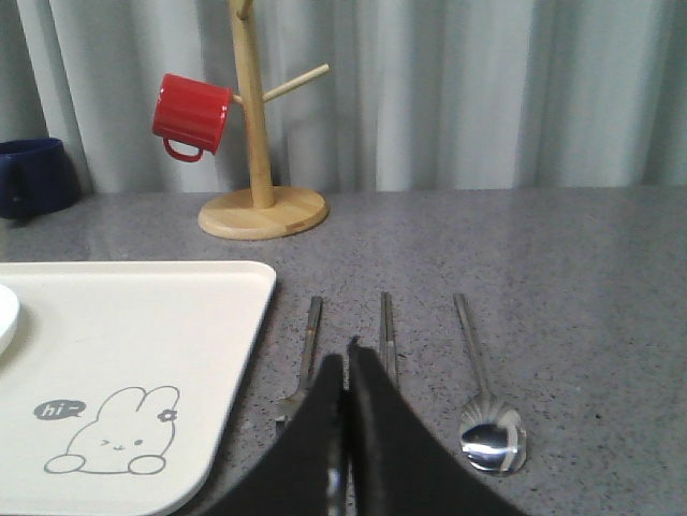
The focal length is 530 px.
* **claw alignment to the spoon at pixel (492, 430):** 0.081 meters right; 0.129 meters down
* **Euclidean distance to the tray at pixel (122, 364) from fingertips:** 0.304 meters
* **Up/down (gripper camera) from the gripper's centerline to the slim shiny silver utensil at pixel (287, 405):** down
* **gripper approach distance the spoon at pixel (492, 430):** 0.144 meters
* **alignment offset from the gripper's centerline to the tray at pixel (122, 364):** 0.157 meters left; 0.138 meters down
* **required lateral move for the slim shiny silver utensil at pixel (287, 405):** left
